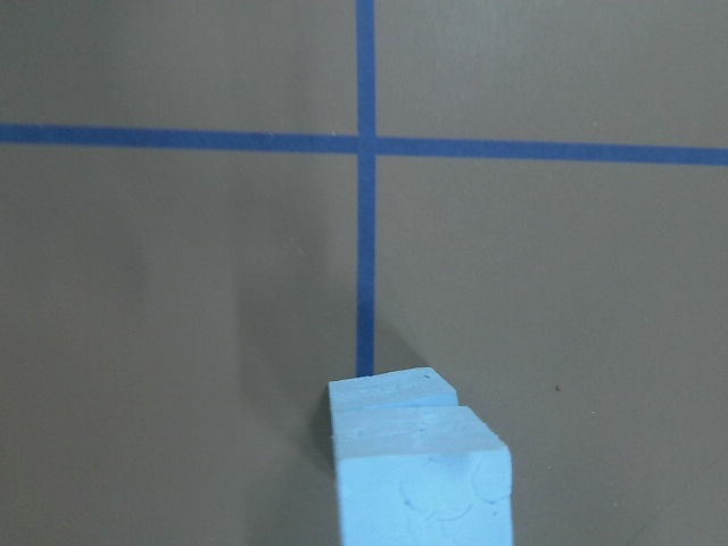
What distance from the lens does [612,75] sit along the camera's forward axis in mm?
307

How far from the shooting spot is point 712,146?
314 millimetres

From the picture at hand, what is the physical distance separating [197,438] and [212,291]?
0.272ft

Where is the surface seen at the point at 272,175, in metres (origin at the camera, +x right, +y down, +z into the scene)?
(-0.050, -0.055, 0.290)

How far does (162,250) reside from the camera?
28.7 cm

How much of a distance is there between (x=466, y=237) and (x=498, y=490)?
0.149 meters

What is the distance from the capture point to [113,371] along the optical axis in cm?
28.9

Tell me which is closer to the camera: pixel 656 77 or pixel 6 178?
pixel 6 178

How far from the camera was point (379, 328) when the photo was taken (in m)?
0.300

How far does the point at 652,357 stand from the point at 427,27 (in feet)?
0.767

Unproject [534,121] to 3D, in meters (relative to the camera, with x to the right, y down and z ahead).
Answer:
(0.097, -0.088, 0.303)

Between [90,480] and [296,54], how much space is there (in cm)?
26.1

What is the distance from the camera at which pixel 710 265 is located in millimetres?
317

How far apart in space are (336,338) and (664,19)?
0.268 meters

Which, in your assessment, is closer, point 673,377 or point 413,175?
point 413,175

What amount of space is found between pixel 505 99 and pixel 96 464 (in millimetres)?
307

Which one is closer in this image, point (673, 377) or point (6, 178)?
point (6, 178)

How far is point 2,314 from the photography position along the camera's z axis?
28.1 cm

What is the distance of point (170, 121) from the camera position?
28.5 cm

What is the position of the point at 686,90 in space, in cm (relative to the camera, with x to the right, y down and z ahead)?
(19.1, -11.0, 31.1)

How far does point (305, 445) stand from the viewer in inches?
11.84
